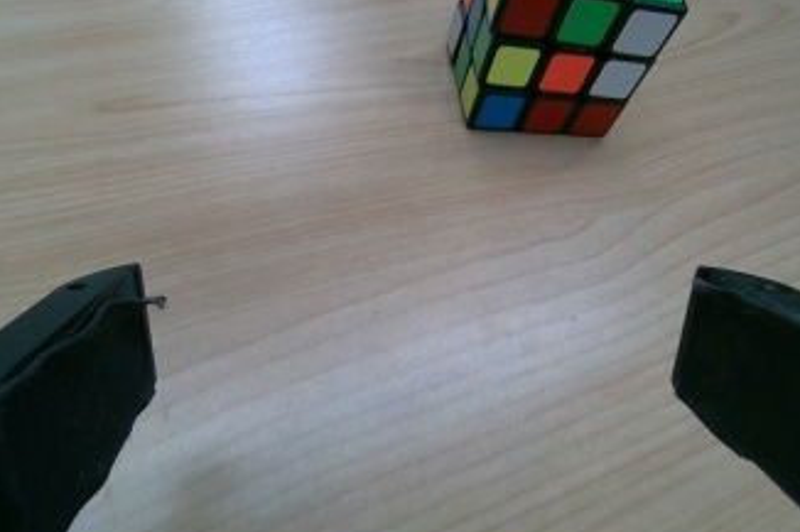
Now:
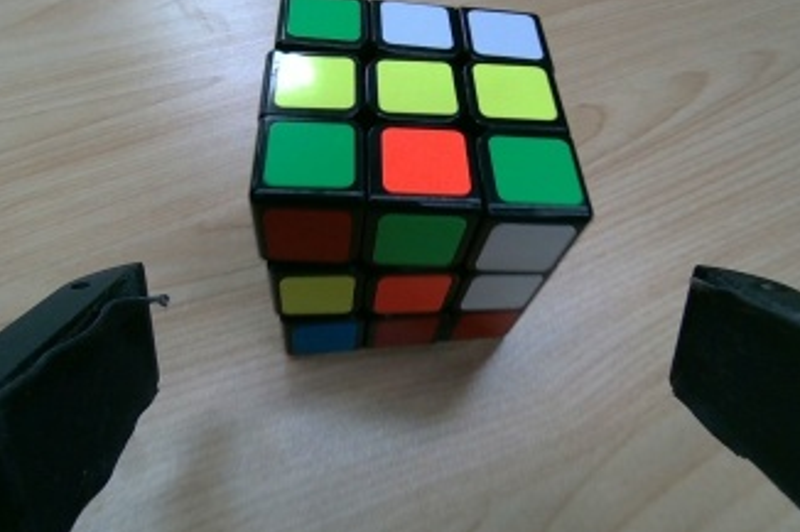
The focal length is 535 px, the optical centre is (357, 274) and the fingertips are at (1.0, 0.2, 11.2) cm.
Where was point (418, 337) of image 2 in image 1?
[553, 122]
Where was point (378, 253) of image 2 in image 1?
[561, 31]
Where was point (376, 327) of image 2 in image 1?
[533, 105]
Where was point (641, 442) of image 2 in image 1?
[691, 199]
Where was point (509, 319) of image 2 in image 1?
[613, 113]
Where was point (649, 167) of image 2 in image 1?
[694, 64]
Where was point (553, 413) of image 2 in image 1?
[635, 178]
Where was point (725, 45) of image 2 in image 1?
out of view
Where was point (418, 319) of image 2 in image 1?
[560, 101]
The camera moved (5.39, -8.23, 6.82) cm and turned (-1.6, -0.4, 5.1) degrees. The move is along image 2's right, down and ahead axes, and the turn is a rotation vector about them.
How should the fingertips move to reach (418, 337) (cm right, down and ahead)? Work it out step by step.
Match in image 1: (553, 122)
Lens distortion: small
Corrected for the turn = (553, 122) rotated by (1.6, 0.4, -5.1) degrees = (544, 88)
Shift in y = 88 - 337 = -249 px
Pixels from centre = 88 - 274 = -186 px
Depth = (focal length * move down - pixels from centre * move ahead) / shift = (535 * (-8.23) - (-186) * 6.82) / (-249) = (-4403.05 - (-1268.52)) / (-249) = -3134.53 / (-249) = 12.6 cm
Right of the camera = (x - centre x) * depth / focal length = (418 - 357) * 12.6 / 535 = 1.4 cm
Down from the camera = (y - centre y) * depth / focal length = (337 - 274) * 12.6 / 535 = 1.5 cm
From the fingertips = (right, down, depth) - fingertips = (1.4, 1.5, 12.6) - (1.0, 0.2, 11.2) = (0.4, 1.3, 1.4) cm
Between the fingers? maybe
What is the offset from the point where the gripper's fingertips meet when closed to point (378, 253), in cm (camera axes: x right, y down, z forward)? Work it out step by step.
Match in image 1: (561, 31)
Lens distortion: small
Corrected for the turn = (561, 31) rotated by (1.6, 0.4, -5.1) degrees = (545, -6)
Shift in y = -6 - 253 = -259 px
Pixels from centre = -6 - 274 = -280 px
Depth = (focal length * move down - pixels from centre * move ahead) / shift = (535 * (-8.23) - (-280) * 6.82) / (-259) = (-4403.05 - (-1909.6)) / (-259) = -2493.45 / (-259) = 9.6 cm
Right of the camera = (x - centre x) * depth / focal length = (378 - 357) * 9.6 / 535 = 0.4 cm
Down from the camera = (y - centre y) * depth / focal length = (253 - 274) * 9.6 / 535 = -0.4 cm
From the fingertips = (right, down, depth) - fingertips = (0.4, -0.4, 9.6) - (1.0, 0.2, 11.2) = (-0.6, -0.6, -1.6) cm
Between the fingers? maybe
